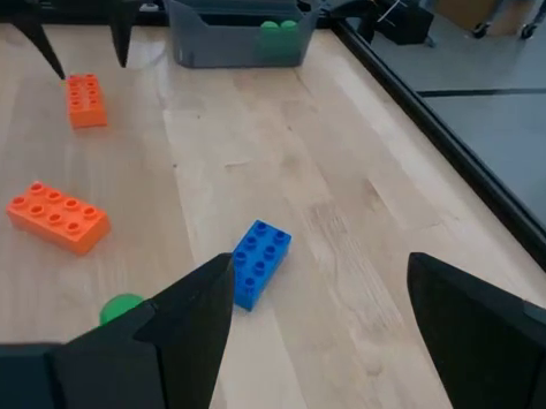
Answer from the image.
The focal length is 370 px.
If the gripper moves left in the camera's view, relative to the orange block near column 45, row 211 is it heading away from it or toward it?
Answer: Toward it.
As a shutter curtain closes across the frame starting from the left, which is hidden last, the blue block near column 260, row 252 or the orange block near column 45, row 211?
Answer: The blue block.
